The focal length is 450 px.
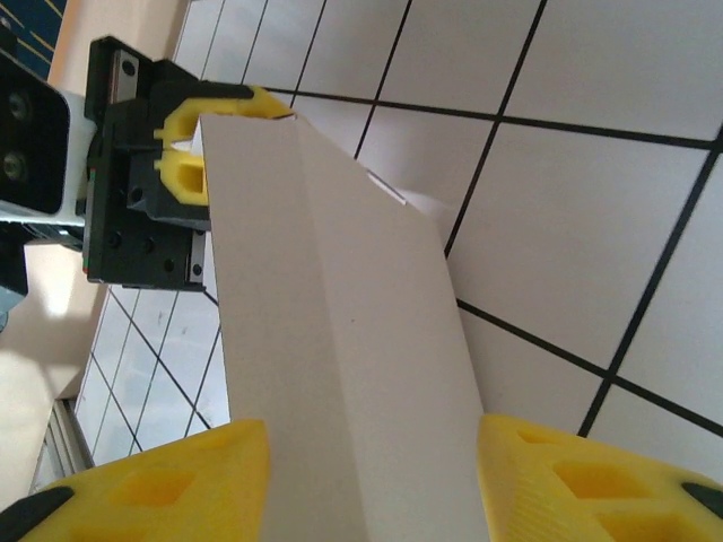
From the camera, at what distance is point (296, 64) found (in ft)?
1.246

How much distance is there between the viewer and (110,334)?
599 millimetres

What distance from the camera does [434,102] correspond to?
27.2 cm

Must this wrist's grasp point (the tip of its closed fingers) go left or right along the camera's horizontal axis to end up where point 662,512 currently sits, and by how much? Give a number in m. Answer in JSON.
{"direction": "right", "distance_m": 0.037}

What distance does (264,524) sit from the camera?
0.288ft

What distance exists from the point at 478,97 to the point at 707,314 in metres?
0.156

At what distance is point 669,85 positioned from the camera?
0.186 meters

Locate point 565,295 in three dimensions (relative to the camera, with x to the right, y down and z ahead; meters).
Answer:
(0.094, 0.009, 0.204)

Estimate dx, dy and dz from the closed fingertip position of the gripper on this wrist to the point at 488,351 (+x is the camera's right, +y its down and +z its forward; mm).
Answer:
(63, 4, 133)

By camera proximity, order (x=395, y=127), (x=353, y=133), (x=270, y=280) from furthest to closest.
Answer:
(x=353, y=133), (x=395, y=127), (x=270, y=280)

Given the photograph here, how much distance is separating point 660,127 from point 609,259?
5.9 cm

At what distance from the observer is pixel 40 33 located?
1.842ft

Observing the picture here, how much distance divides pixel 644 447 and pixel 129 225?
222 mm

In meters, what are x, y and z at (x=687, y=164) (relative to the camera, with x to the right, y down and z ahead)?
(0.132, -0.045, 0.178)

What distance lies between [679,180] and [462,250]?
0.333 feet

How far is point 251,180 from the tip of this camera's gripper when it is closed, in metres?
0.071

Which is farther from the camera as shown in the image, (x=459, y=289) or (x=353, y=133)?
(x=353, y=133)

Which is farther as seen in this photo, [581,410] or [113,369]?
[113,369]

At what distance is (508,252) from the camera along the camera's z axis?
0.226m

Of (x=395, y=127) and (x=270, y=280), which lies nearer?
(x=270, y=280)

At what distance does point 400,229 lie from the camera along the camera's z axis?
0.191 metres

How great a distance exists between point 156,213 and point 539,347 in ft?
0.572

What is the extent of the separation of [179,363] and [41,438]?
0.491 meters

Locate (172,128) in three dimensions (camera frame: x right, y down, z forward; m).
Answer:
(-0.070, -0.055, 0.164)

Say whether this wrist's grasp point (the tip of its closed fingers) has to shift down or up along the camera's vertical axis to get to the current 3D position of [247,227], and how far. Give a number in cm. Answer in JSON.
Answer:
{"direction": "up", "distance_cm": 4.6}

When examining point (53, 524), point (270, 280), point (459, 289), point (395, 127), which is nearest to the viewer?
point (53, 524)

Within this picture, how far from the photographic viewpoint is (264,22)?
1.404 feet
